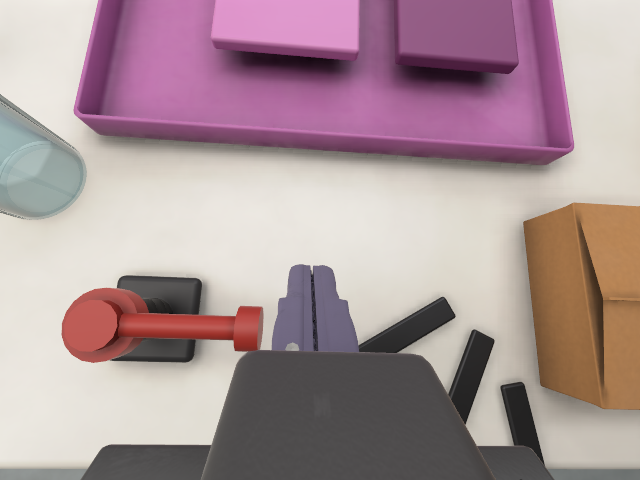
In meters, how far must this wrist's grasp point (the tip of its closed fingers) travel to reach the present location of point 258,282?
0.14

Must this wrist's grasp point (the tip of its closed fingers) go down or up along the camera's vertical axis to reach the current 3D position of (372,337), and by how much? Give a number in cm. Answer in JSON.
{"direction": "down", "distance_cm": 7.2}

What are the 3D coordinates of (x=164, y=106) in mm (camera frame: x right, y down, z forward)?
(-166, -143, 321)

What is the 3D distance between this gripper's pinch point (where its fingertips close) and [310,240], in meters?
0.14

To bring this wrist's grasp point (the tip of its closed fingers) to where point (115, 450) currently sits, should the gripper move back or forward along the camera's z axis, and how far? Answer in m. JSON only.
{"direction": "back", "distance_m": 0.115}

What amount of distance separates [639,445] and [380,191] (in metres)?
0.35

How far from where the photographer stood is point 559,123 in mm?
328

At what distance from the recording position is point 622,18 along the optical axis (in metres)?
0.40

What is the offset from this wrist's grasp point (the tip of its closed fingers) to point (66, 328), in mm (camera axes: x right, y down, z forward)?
(-154, 34, 21)

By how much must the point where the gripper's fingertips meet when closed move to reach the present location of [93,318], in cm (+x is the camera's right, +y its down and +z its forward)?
(-13.9, 2.8, 2.3)

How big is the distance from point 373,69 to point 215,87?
0.18m

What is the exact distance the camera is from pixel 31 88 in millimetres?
319

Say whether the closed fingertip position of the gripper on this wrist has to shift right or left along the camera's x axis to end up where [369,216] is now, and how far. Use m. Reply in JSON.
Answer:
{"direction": "right", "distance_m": 0.057}

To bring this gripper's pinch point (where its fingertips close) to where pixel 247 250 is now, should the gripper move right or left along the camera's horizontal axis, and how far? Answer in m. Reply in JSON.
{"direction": "left", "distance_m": 0.068}

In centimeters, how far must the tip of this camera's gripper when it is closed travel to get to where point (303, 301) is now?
4.3

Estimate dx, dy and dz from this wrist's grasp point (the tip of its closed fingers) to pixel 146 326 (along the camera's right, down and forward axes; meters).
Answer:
(-0.107, 0.034, 0.027)

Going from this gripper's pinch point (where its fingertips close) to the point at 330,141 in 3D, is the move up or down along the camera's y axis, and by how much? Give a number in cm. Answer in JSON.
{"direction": "up", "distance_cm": 12.2}

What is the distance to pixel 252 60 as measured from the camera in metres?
0.34

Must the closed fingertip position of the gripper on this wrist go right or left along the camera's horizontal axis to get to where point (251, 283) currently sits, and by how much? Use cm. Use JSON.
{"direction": "left", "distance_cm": 6.2}

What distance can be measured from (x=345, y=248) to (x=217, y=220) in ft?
0.44
